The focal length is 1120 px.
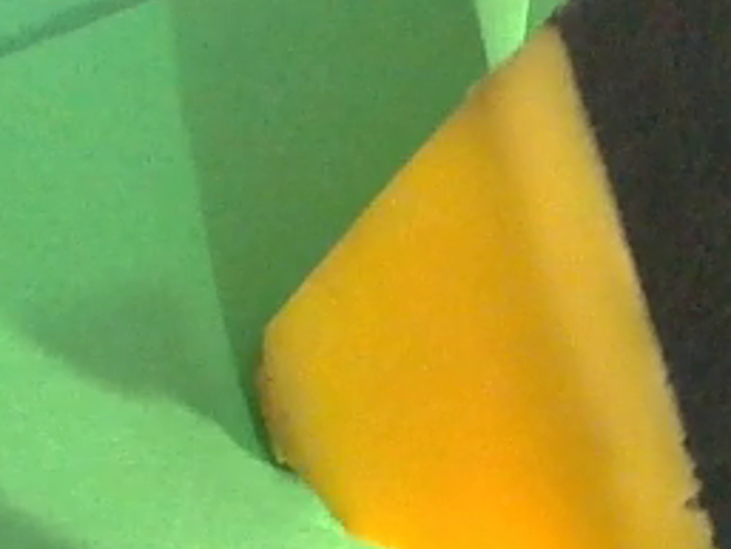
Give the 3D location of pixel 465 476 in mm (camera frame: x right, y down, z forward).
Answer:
(6, 13, 70)

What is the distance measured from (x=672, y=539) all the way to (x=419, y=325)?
0.81 inches

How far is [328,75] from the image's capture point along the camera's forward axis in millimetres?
103

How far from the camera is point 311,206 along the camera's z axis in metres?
0.098

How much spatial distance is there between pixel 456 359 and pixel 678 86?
0.020m

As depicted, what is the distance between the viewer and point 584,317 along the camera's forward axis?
61 mm

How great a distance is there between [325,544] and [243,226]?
1.08 inches

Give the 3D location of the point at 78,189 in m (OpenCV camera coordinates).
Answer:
(-0.022, -0.006, 0.088)

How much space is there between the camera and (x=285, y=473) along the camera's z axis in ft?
0.300

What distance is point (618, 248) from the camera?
6.0 cm

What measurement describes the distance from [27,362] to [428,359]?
31mm

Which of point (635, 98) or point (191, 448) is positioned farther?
point (191, 448)

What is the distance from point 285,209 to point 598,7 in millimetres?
42

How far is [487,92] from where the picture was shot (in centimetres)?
6.3

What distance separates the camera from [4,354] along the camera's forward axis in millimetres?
82

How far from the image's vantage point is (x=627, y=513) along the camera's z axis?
61 millimetres

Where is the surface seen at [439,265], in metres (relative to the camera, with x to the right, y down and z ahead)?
(0.004, 0.000, 0.068)

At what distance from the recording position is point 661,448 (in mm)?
60
